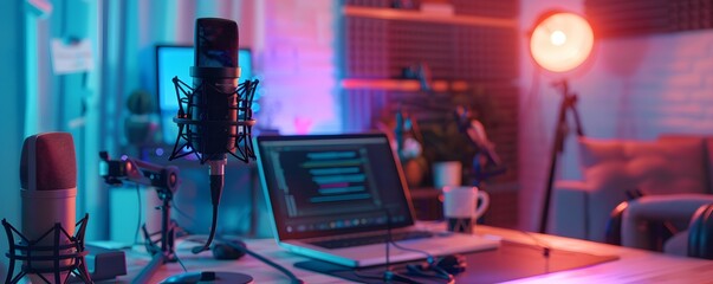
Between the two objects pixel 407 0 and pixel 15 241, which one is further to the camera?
pixel 407 0

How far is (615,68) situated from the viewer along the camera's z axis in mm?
4629

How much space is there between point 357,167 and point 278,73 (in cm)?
223

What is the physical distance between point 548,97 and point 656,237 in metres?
2.30

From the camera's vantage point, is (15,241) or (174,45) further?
(174,45)

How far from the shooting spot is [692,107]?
4277 millimetres

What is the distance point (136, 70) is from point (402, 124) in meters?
1.36

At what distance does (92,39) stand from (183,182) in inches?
42.7

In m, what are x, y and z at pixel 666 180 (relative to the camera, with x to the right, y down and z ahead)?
(1.48, 0.18, 3.83)

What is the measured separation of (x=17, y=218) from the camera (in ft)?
4.71

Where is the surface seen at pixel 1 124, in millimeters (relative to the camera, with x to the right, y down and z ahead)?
(-635, -31, 1435)

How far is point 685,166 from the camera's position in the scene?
149 inches

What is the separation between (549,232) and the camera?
4.79m

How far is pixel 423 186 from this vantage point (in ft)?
14.6

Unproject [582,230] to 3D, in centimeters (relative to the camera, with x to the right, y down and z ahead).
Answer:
(113, 44, 400)

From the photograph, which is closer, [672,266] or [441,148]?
[672,266]

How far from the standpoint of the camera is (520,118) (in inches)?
208

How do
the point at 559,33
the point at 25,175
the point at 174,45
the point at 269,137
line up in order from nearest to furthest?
the point at 25,175
the point at 269,137
the point at 174,45
the point at 559,33

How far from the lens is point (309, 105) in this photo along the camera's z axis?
14.2 feet

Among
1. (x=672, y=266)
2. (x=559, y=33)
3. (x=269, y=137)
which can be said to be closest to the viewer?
(x=672, y=266)

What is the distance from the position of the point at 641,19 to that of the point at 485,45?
982mm

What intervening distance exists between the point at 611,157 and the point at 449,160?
93cm

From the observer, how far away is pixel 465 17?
4.89 metres
